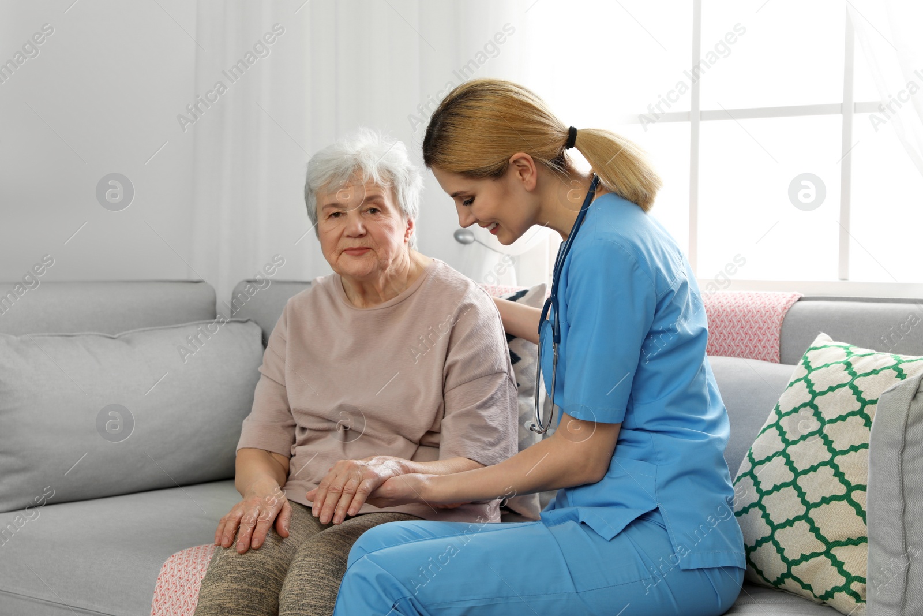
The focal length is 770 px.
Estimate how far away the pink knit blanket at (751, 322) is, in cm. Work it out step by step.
Edges: (701, 296), (801, 296)
Actual span ≈ 23.4 cm
Apparent span = 801 - 701 = 100 px
Depth = focal length * actual span / apparent span = 770 * 23.4 / 100 = 180.2 cm
